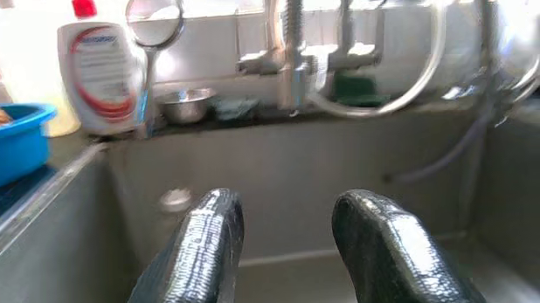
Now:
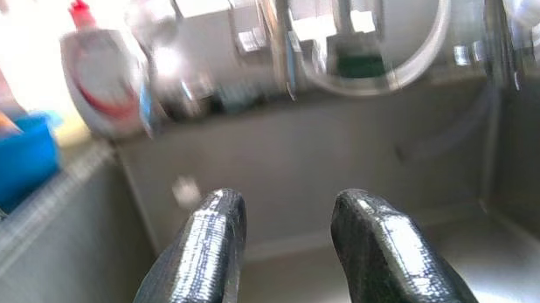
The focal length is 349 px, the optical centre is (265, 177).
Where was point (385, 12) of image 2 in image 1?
[383, 39]
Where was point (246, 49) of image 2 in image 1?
[248, 59]
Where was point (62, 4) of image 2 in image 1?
out of view
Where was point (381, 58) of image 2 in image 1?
[375, 82]
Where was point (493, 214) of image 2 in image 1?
[470, 239]
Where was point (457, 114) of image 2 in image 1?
[444, 142]
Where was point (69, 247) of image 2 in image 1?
[54, 246]
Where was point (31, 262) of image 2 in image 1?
[16, 260]
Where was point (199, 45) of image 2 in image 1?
[200, 51]
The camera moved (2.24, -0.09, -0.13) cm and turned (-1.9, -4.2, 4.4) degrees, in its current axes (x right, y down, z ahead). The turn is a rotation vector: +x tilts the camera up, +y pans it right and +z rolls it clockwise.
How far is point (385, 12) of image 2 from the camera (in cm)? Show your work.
In image 1: (383, 39)
Lens distortion: small
Corrected for the turn = (383, 39) rotated by (1.9, 4.2, -4.4) degrees = (402, 11)
Disparity in x = 402 − 385 = 17 px
Pixels from centre = 402 − 265 = 137 px
Depth = (focal length × move right − pixels from centre × move ahead) ÷ disparity = (349 × 2.24 − 137 × (-0.13)) ÷ 17 = (781.76 − (-17.81)) ÷ 17 = 799.57 ÷ 17 = 47.0 cm
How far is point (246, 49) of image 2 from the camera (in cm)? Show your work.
In image 1: (248, 59)
Lens distortion: small
Corrected for the turn = (248, 59) rotated by (1.9, 4.2, -4.4) degrees = (264, 47)
Disparity in x = 264 − 246 = 18 px
Pixels from centre = 264 − 265 = -1 px
Depth = (focal length × move right − pixels from centre × move ahead) ÷ disparity = (349 × 2.24 − (-1) × (-0.13)) ÷ 18 = (781.76 − 0.13) ÷ 18 = 781.63 ÷ 18 = 43.4 cm
